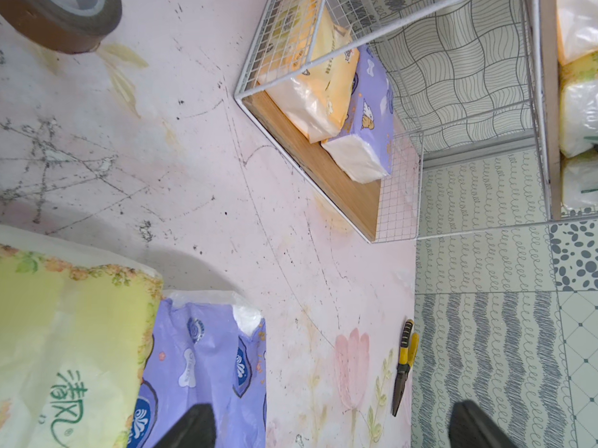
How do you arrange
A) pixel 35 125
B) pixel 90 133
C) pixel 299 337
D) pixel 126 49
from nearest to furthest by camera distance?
pixel 35 125
pixel 90 133
pixel 126 49
pixel 299 337

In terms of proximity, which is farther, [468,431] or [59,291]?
[59,291]

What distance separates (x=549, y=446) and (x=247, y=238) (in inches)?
24.27

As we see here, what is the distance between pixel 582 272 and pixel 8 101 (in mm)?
802

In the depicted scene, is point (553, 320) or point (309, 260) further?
point (553, 320)

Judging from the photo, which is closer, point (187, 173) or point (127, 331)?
point (127, 331)

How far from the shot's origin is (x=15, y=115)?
19.0 centimetres

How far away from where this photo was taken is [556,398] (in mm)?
518

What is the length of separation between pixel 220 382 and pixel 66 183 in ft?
0.471

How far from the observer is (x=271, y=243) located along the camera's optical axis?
333 millimetres

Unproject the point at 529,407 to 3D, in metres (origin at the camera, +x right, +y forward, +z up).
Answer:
(0.419, 0.536, -0.313)

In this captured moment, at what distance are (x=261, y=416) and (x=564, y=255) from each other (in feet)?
2.187

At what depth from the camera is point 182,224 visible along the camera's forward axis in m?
0.258

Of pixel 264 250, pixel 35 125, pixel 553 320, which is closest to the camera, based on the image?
pixel 35 125

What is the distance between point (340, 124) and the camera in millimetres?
360

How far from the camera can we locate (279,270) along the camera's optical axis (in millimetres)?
339

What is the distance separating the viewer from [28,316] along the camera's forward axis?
14.1cm

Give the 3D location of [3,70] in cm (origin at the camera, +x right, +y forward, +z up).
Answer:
(-15.1, 18.9, 7.4)

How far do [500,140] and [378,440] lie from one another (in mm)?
679

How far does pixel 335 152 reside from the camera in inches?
15.85

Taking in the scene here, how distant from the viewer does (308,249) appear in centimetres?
38.3

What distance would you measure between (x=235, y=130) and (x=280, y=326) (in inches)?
7.20

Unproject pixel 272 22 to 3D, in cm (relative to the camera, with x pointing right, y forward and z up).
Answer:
(-2.5, 35.1, 19.5)
